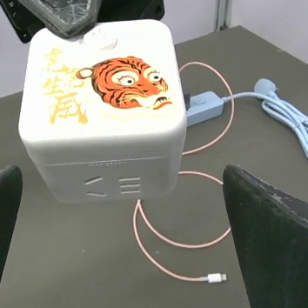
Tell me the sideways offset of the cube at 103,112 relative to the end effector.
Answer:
Left by 0.5 centimeters
